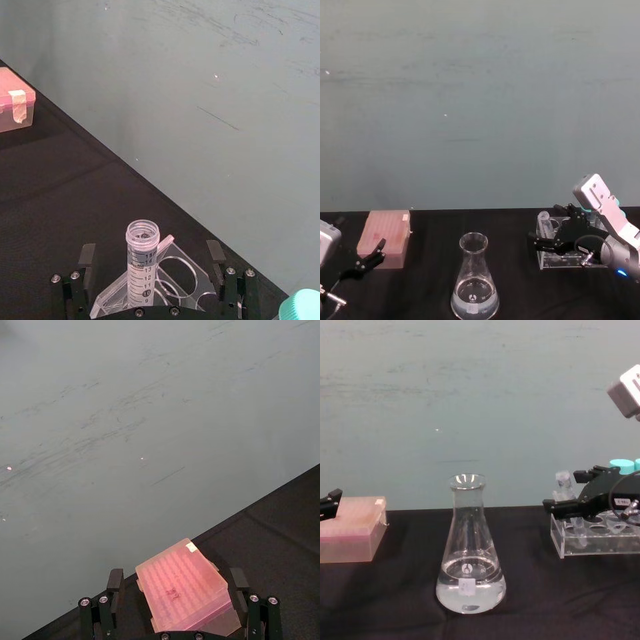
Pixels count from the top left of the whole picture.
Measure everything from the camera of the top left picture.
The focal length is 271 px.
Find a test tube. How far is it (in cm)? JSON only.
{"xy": [142, 259], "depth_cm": 14.5}
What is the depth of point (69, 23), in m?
0.903
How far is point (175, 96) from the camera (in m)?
0.727
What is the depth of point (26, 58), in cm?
115.0
